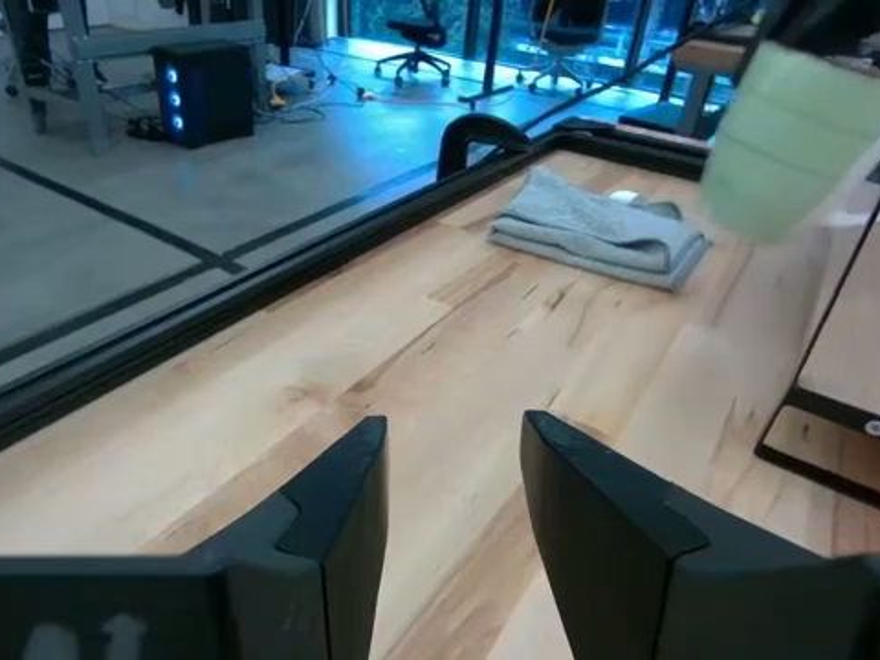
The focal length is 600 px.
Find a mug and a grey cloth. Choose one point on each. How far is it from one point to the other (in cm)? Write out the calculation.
Mug: pixel (814, 125), depth: about 31.4 cm
Grey cloth: pixel (561, 222), depth: about 49.2 cm
Offset in the image plane: about 8.9 cm
Depth offset = 49.2 - 31.4 = 17.8 cm
Total distance = sqrt(offset in the image plane^2 + depth offset^2) = sqrt(8.9^2 + 17.8^2) = 19.9 cm
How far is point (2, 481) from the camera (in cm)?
26.1
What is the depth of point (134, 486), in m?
0.262
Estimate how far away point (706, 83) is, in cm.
186.4
